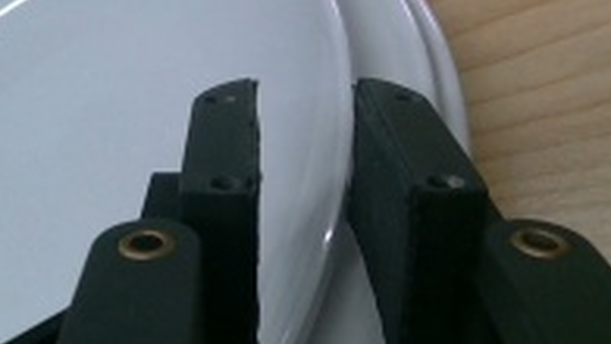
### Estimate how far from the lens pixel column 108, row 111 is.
18.0 cm

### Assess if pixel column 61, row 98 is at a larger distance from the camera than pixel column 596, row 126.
yep

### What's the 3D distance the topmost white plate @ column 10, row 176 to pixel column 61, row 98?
2.6 cm

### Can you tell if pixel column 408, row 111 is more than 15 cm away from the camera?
nope

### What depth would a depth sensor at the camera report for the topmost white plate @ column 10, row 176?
18.7 cm

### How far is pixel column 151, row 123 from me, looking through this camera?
17.0 cm

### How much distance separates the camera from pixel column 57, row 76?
19.4 cm

